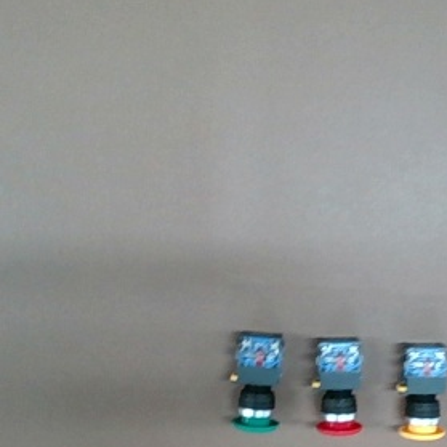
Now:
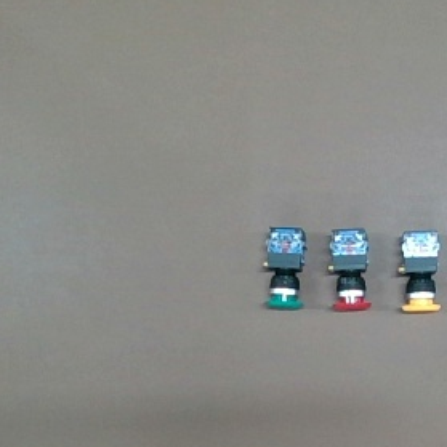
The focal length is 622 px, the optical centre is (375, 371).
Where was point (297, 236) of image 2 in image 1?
[274, 345]
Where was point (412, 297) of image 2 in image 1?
[413, 423]
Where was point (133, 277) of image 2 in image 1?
[58, 384]
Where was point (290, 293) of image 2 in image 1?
[265, 415]
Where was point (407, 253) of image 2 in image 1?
[410, 372]
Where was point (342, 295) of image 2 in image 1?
[328, 418]
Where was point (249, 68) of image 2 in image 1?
[213, 123]
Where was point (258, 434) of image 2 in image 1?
out of view
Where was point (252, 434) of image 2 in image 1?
out of view
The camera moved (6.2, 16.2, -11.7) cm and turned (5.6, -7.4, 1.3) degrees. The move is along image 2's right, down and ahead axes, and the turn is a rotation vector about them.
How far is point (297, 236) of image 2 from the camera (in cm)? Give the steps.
Match in image 1: (274, 345)
Lens distortion: small
Corrected for the turn = (274, 345) rotated by (-5.6, 7.4, -1.3) degrees = (355, 407)
Parallax in y = 407 - 236 = 171 px
Pixels from centre = 407 - 371 = 36 px
Depth = (focal length * move down - pixels from centre * move ahead) / parallax = (622 * 16.2 - 36 * (-11.7)) / 171 = (10076.4 - (-421.2)) / 171 = 10497.6 / 171 = 61.4 cm
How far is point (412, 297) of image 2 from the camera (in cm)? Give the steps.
Match in image 1: (413, 423)
Lens distortion: small
Corrected for the turn = (413, 423) rotated by (-5.6, 7.4, -1.3) degrees = (498, 485)
Parallax in y = 485 - 297 = 188 px
Pixels from centre = 485 - 371 = 114 px
Depth = (focal length * move down - pixels from centre * move ahead) / parallax = (622 * 16.2 - 114 * (-11.7)) / 188 = (10076.4 - (-1333.8)) / 188 = 11410.2 / 188 = 60.7 cm
